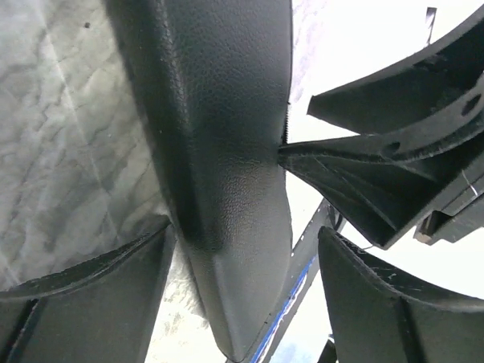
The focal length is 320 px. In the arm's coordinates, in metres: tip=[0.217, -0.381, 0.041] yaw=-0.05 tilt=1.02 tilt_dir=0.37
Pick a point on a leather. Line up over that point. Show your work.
Leather: at (211, 62)
Going straight down, the gripper lands at: (220, 222)
Offset right in the image: about -0.001 m
Offset up in the image: about 0.074 m
Image right, in the arm's axes = (cos(yaw), sin(yaw)) = (cos(-0.05), sin(-0.05)) = (0.999, -0.050)
Image up, in the arm's axes = (-sin(yaw), cos(yaw)) = (0.050, 0.999)
Move = offset right * image right + offset up * image up = -0.001 * (0.999, -0.050) + 0.074 * (0.050, 0.999) = (0.003, 0.074) m
Goal = tip + move = (0.217, -0.381) + (0.003, 0.074) = (0.220, -0.307) m
Distance to move = sqrt(0.003^2 + 0.074^2) = 0.074 m
Lined up before the move (within 0.02 m)? 0.074 >= 0.02, so no
